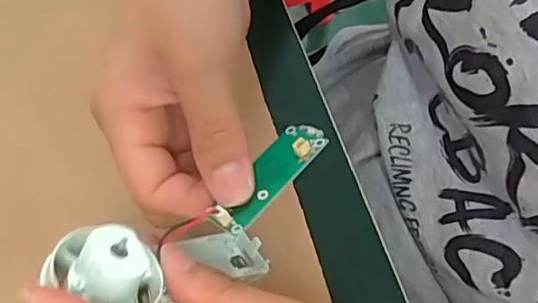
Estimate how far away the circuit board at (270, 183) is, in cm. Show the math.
Endpoints: (320, 129), (231, 221)
Physical size ~ 4.6 cm
Apparent size = sqrt((320 - 231)**2 + (221 - 129)**2) = 128 px
Focal length ~ 550 px
Depth = focal length * physical size / apparent size = 550 * 4.6 / 128 = 19.8 cm
